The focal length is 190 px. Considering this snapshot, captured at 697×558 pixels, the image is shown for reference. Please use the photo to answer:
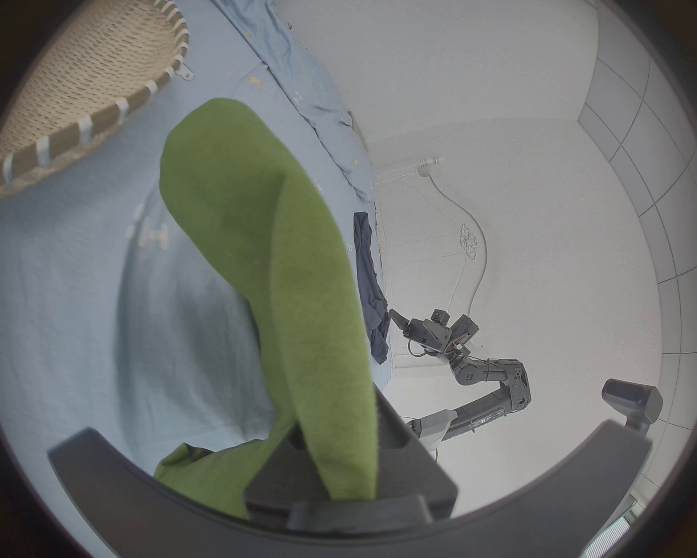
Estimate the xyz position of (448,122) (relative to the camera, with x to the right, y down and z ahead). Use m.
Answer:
(0.921, -1.448, 1.288)

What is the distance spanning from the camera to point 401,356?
39.92 inches

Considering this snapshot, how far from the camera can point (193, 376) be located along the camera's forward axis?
13.8 centimetres

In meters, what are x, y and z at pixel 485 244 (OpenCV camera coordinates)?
(0.816, -0.207, 0.963)

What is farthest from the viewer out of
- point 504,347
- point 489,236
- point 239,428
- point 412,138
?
point 412,138

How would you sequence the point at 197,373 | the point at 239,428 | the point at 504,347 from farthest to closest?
the point at 504,347 > the point at 239,428 > the point at 197,373

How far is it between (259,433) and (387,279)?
3.427ft

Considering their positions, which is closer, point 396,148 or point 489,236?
point 489,236

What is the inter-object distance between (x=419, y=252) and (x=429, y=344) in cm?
84.7

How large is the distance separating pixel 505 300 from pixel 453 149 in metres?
1.211

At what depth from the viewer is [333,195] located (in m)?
0.574

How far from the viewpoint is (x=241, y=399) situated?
7.09 inches

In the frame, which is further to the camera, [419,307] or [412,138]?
[412,138]

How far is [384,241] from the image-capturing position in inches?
47.54

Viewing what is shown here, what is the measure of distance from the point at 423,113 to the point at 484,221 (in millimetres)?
1124

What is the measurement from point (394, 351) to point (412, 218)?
845mm

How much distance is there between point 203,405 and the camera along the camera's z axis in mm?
137

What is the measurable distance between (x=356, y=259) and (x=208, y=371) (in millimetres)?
598

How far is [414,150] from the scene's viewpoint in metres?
1.338

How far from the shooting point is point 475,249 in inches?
38.61

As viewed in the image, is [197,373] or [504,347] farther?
[504,347]

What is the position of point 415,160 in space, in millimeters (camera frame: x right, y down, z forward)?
(534, -952, 1300)

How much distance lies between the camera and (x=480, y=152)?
3.652 ft
